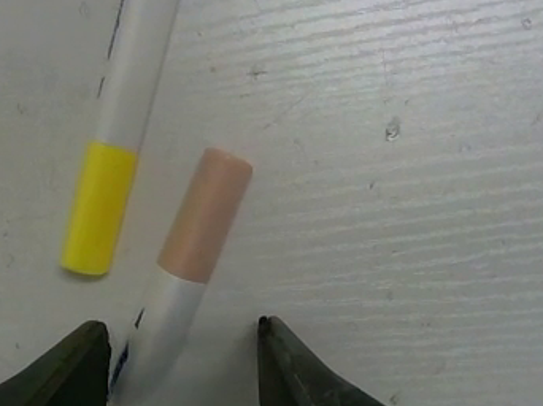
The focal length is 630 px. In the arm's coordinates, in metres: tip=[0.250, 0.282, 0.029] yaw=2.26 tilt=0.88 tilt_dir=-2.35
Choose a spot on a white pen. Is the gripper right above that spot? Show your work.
White pen: pixel (146, 357)
Spot straight below the gripper: (184, 331)
Gap right in the image ≈ -0.009 m
Gap up in the image ≈ -0.007 m
Image right, in the arm's axes = (cos(yaw), sin(yaw)) = (cos(2.26), sin(2.26)) = (-0.636, 0.772)
Image up, in the arm's axes = (-sin(yaw), cos(yaw)) = (-0.772, -0.636)
Move = gap right × image right + gap up × image up = -0.009 × (-0.636, 0.772) + (-0.007) × (-0.772, -0.636) = (0.011, -0.002) m
Goal = tip + move = (0.250, 0.282) + (0.011, -0.002) = (0.261, 0.280) m
Length of the move = √(0.011² + (-0.002)²) = 0.011 m
Lined up (within 0.02 m)? 0.011 < 0.02, so yes
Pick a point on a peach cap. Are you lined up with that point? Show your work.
Peach cap: pixel (221, 180)
Spot straight below the gripper: (184, 331)
Gap right in the image ≈ 0.010 m
Gap up in the image ≈ 0.036 m
Image right, in the arm's axes = (cos(yaw), sin(yaw)) = (cos(2.26), sin(2.26)) = (-0.636, 0.772)
Image up, in the arm's axes = (-sin(yaw), cos(yaw)) = (-0.772, -0.636)
Move = gap right × image right + gap up × image up = 0.010 × (-0.636, 0.772) + 0.036 × (-0.772, -0.636) = (-0.034, -0.015) m
Goal = tip + move = (0.250, 0.282) + (-0.034, -0.015) = (0.216, 0.267) m
Length of the move = √((-0.034)² + (-0.015)²) = 0.037 m
Lined up (within 0.02 m)? 0.037 ≥ 0.02, so no
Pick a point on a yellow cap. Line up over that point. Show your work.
Yellow cap: pixel (108, 172)
Spot straight below the gripper: (184, 331)
Gap right in the image ≈ -0.016 m
Gap up in the image ≈ 0.038 m
Image right, in the arm's axes = (cos(yaw), sin(yaw)) = (cos(2.26), sin(2.26)) = (-0.636, 0.772)
Image up, in the arm's axes = (-sin(yaw), cos(yaw)) = (-0.772, -0.636)
Move = gap right × image right + gap up × image up = -0.016 × (-0.636, 0.772) + 0.038 × (-0.772, -0.636) = (-0.019, -0.037) m
Goal = tip + move = (0.250, 0.282) + (-0.019, -0.037) = (0.231, 0.245) m
Length of the move = √((-0.019)² + (-0.037)²) = 0.042 m
Lined up before moving (within 0.02 m)? 0.042 ≥ 0.02, so no
